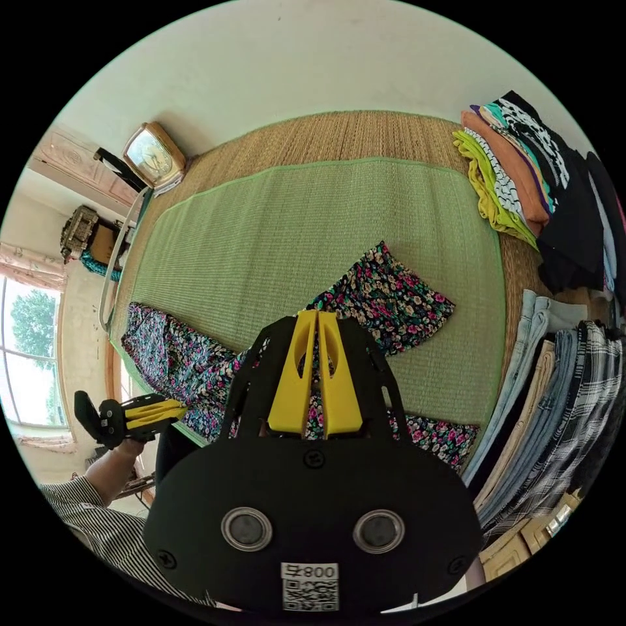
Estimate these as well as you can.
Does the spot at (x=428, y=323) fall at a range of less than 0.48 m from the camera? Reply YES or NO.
YES.
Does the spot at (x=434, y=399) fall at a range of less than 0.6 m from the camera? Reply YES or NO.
YES.
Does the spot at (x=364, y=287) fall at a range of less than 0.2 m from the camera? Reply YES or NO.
NO.
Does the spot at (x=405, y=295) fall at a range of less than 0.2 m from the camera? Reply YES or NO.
NO.
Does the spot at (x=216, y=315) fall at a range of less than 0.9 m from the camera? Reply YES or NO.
YES.
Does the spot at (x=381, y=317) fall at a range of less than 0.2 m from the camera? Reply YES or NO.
NO.
